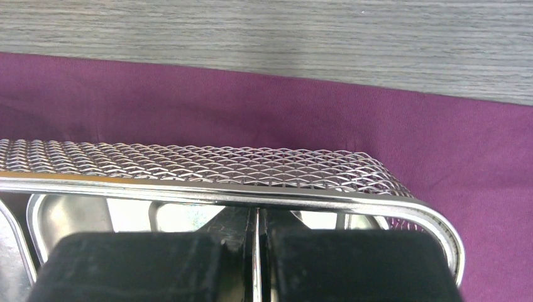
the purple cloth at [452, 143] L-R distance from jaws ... right by 10.3 cm
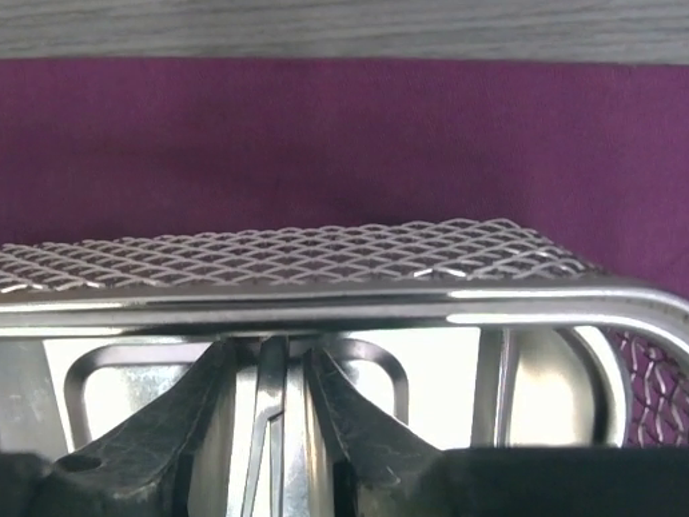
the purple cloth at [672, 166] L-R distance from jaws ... right by 10.0 cm
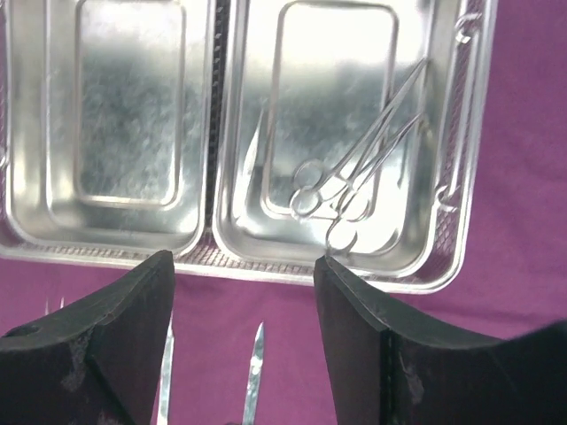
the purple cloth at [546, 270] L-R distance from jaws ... right by 25.0 cm
